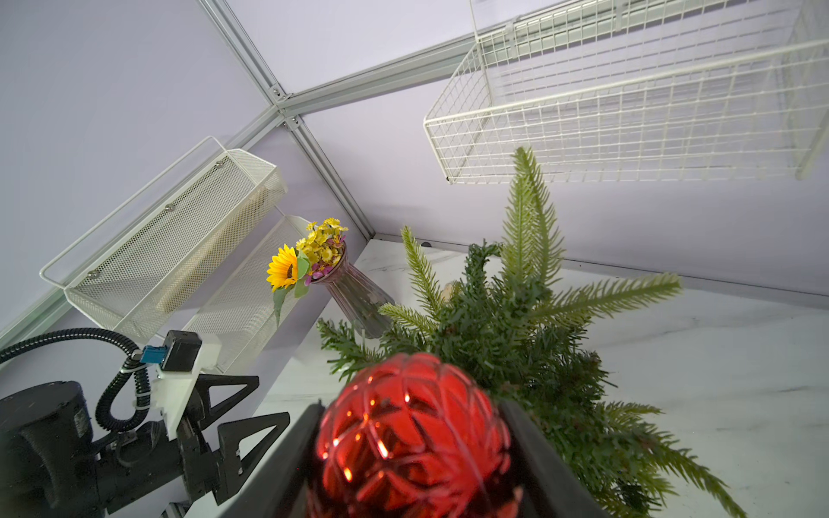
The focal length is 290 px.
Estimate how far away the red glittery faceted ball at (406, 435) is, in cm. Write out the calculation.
Physical size ≈ 4.7 cm
Edge pixels: (317, 435), (509, 435)
Size in the image = 509 - 317 = 192 px
Depth = focal length · physical size / size in the image = 290 · 4.7 / 192 = 7.1 cm
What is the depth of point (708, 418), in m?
0.359
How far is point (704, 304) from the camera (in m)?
0.434
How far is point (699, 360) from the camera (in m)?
0.396
